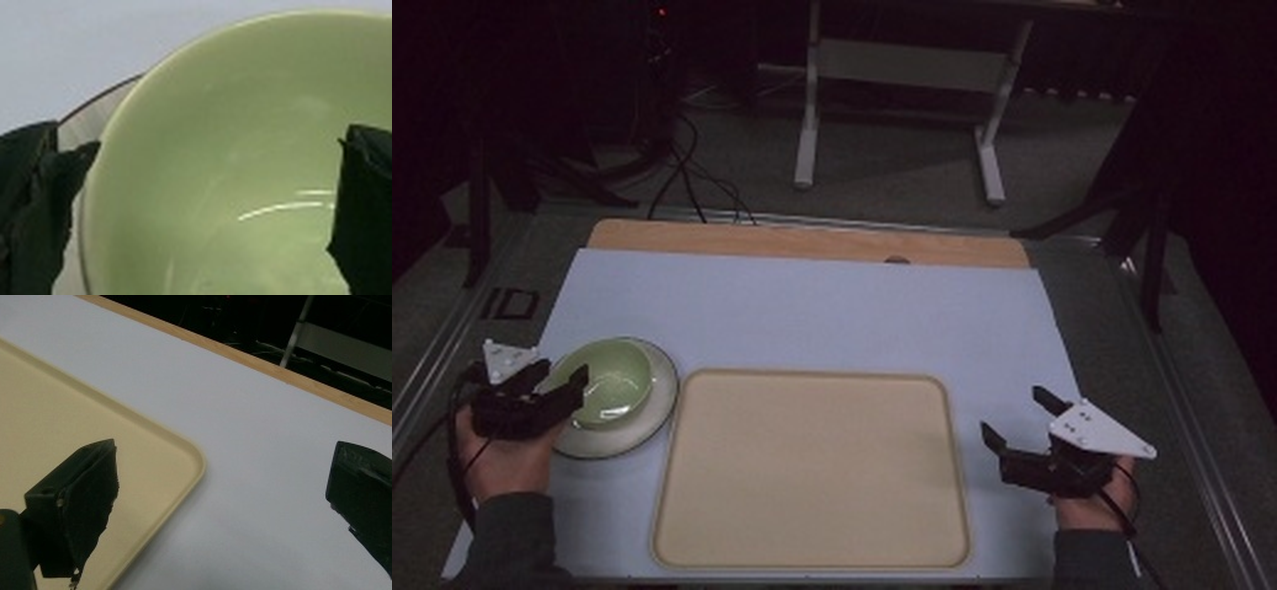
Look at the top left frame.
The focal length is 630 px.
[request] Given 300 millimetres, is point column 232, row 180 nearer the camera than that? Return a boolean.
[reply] true
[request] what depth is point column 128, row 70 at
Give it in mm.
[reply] The depth is 243 millimetres.
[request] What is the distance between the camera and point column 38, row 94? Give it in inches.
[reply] That's 9.2 inches.
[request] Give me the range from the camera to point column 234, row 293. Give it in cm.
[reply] About 18.2 centimetres from the camera.
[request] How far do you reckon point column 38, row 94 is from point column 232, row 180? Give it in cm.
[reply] 9.5 centimetres
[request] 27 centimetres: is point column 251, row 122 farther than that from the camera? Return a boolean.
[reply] false
